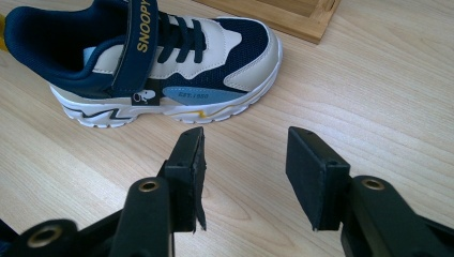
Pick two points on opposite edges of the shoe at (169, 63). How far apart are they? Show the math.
True span ≈ 19.4 cm
Opposite edges: (23, 63), (280, 63)
Span in pixels = 280 - 23 = 257 px
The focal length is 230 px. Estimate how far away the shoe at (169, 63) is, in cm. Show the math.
Depth = focal length × true span / span in pixels = 230 × 19.4 / 257 = 17.4 cm
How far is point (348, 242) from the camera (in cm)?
7.0
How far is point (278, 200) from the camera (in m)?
0.198
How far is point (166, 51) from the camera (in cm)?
17.7
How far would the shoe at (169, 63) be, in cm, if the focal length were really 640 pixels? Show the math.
Depth = focal length × true span / span in pixels = 640 × 19.4 / 257 = 48.3 cm
